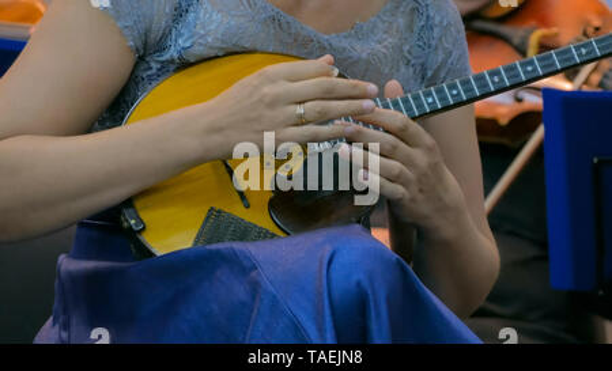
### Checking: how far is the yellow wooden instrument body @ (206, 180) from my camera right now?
The z-distance from the camera to the yellow wooden instrument body @ (206, 180) is 44.5 inches.

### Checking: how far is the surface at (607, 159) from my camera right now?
The z-distance from the camera to the surface at (607, 159) is 59.5 inches.

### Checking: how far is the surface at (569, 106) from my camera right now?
The z-distance from the camera to the surface at (569, 106) is 60.2 inches.

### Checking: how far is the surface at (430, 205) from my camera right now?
The z-distance from the camera to the surface at (430, 205) is 45.6 inches.

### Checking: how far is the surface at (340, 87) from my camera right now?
The z-distance from the camera to the surface at (340, 87) is 42.3 inches.

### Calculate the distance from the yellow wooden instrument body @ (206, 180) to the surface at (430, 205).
The direct distance between the yellow wooden instrument body @ (206, 180) and the surface at (430, 205) works out to 9.1 inches.

